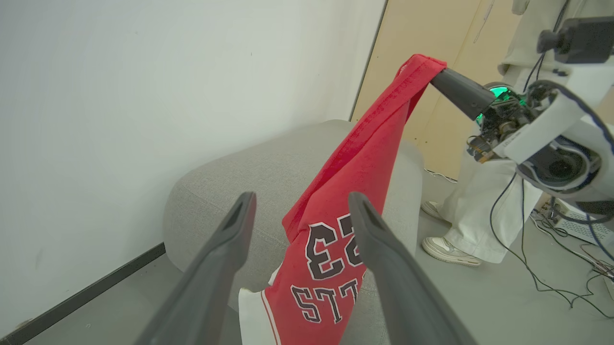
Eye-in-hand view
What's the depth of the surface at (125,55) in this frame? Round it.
It's about 42 centimetres away.
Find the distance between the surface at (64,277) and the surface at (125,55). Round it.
About 49 centimetres.
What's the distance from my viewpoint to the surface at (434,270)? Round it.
About 92 centimetres from the camera.
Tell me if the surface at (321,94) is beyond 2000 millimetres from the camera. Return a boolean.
false
